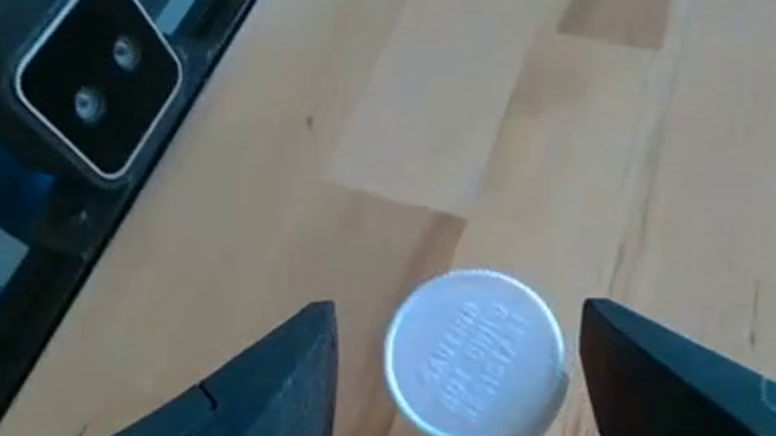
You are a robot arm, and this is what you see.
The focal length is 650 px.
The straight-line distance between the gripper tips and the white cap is 16 mm.
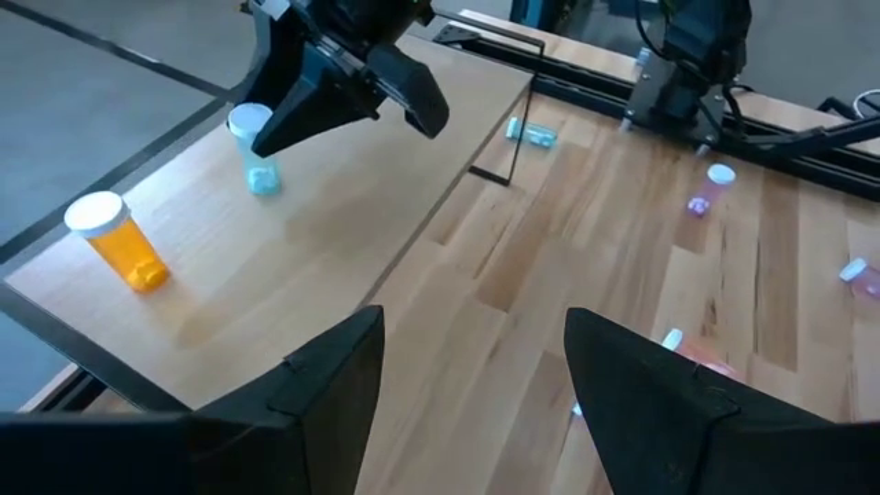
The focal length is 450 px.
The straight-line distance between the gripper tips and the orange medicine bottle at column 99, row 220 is 224 mm.
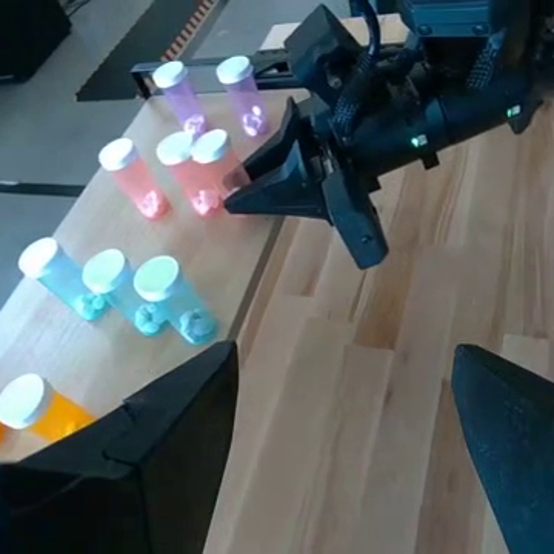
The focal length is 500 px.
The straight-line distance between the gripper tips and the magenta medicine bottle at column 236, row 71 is 326 mm.
